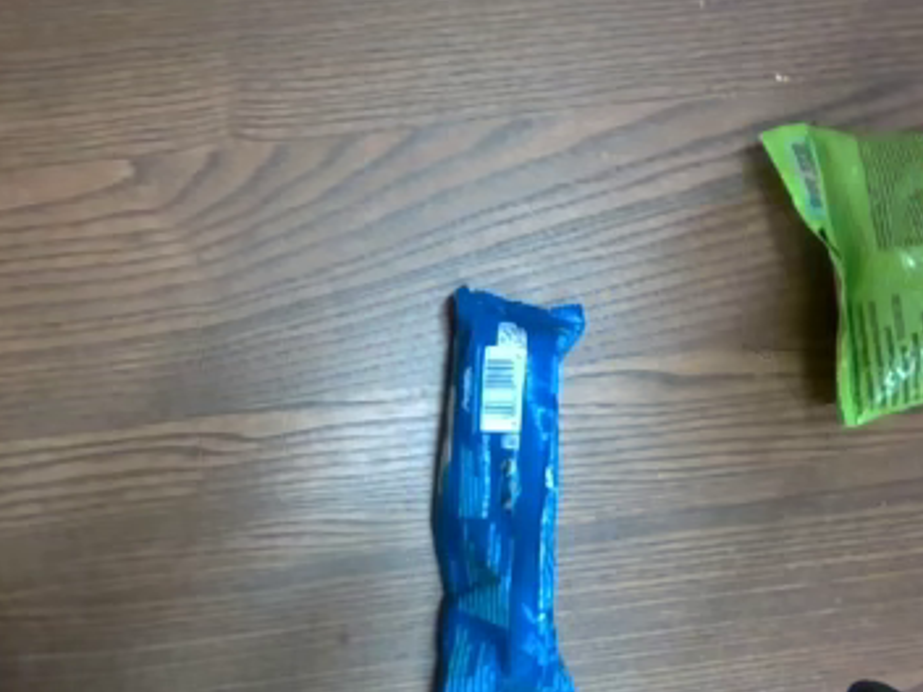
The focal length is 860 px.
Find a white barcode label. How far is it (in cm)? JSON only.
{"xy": [502, 357], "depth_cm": 36.9}
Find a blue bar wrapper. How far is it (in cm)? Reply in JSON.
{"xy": [502, 674], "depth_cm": 36.7}
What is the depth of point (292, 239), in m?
0.40
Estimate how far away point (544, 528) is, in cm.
36.5
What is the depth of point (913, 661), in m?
0.40
